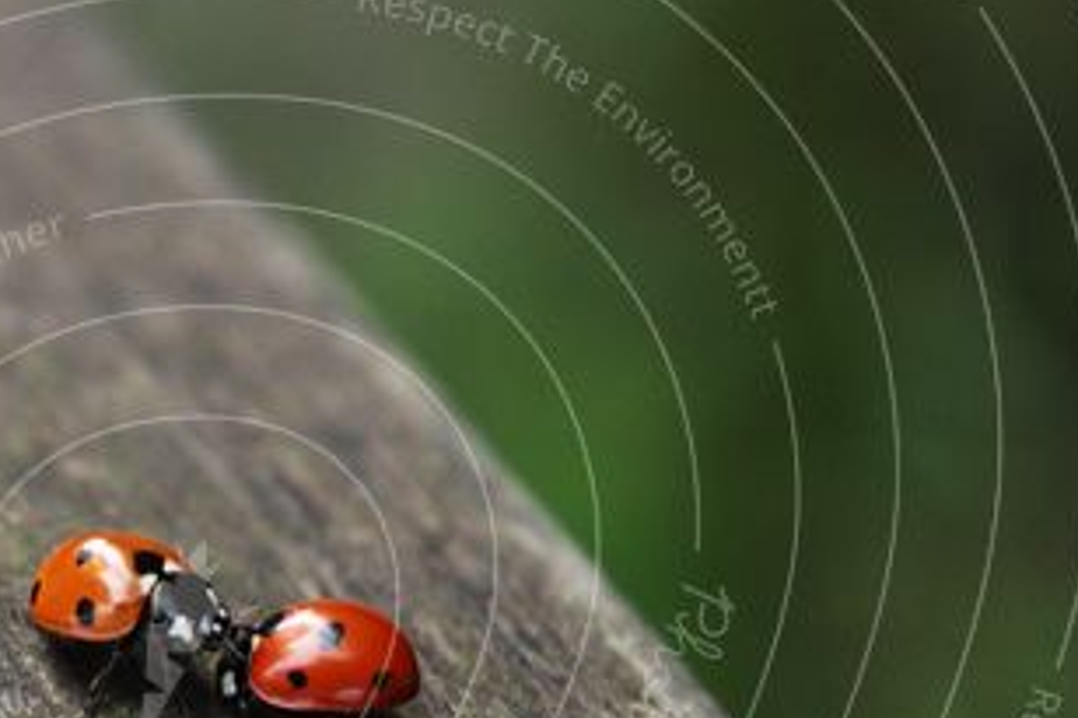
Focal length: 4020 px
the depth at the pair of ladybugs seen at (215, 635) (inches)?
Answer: around 5.3 inches
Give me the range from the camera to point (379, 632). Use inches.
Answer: around 5.3 inches
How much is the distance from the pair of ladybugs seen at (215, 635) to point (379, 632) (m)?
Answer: around 0.006 metres
